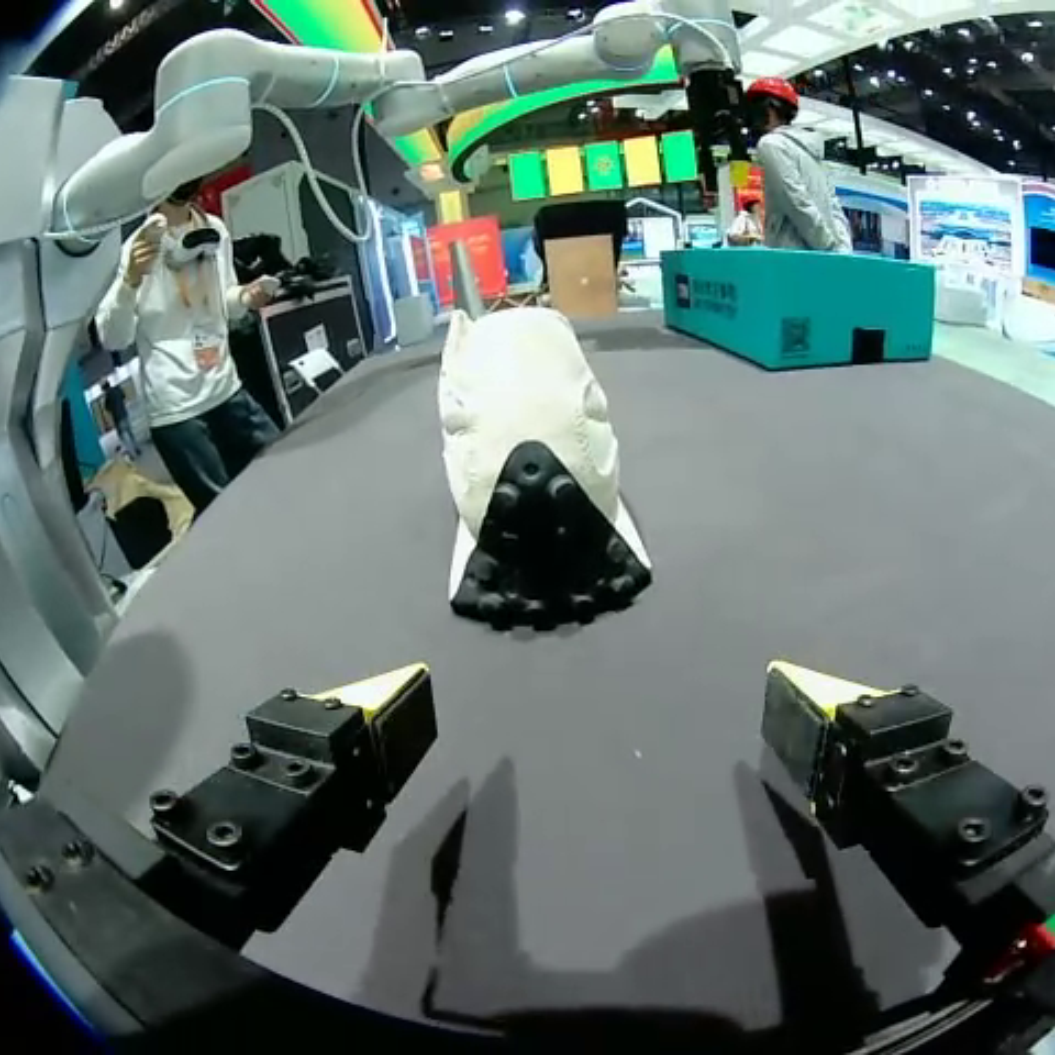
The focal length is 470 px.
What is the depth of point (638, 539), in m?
0.225
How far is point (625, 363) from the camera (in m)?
0.568
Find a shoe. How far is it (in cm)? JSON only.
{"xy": [526, 451], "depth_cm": 15.8}
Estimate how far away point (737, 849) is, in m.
0.101
